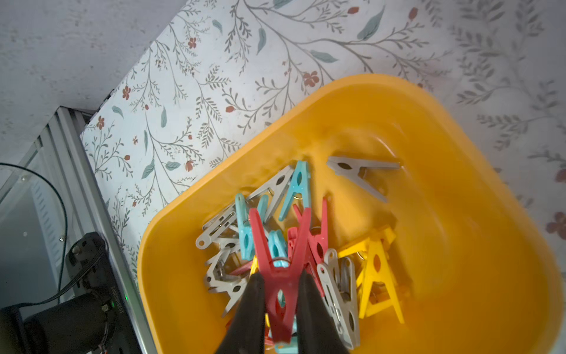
Prompt: Please find the distance between the box located at <459, 214> and the gripper's fingertips.
Response: Approximately 14cm.

Prompt: How far is the red clothespin located at <280, 276> from my fingertips?
Response: Approximately 1cm.

